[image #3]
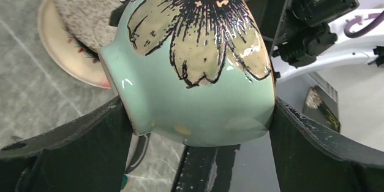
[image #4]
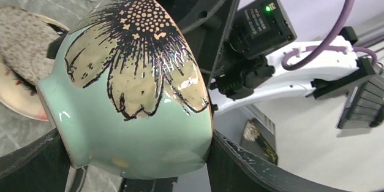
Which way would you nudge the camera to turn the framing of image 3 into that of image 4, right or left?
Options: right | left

right

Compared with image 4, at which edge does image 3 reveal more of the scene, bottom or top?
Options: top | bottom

bottom

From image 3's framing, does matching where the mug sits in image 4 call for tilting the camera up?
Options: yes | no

yes

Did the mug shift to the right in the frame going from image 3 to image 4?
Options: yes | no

no

